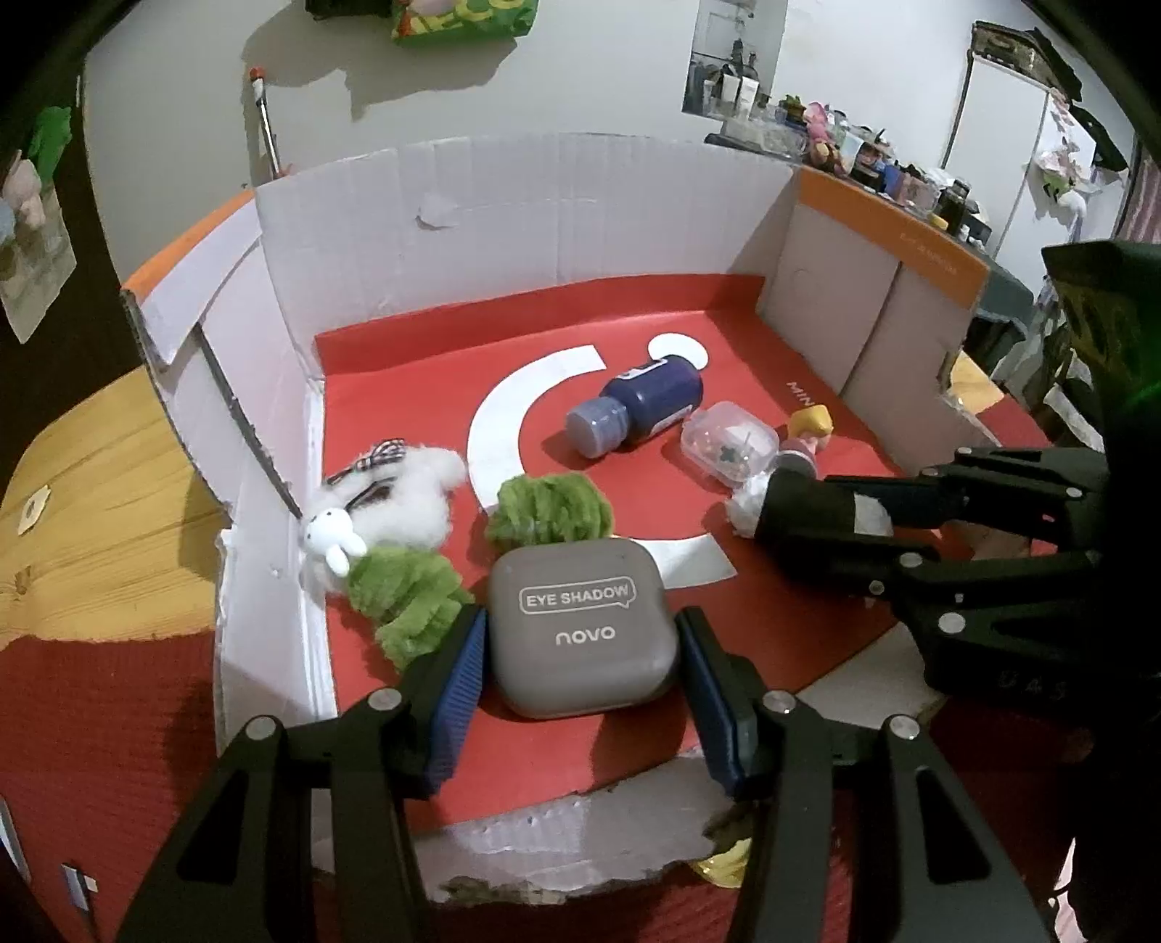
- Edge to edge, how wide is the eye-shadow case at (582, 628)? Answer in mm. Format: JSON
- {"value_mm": 44}
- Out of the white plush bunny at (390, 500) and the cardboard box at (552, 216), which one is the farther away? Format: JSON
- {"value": "cardboard box"}
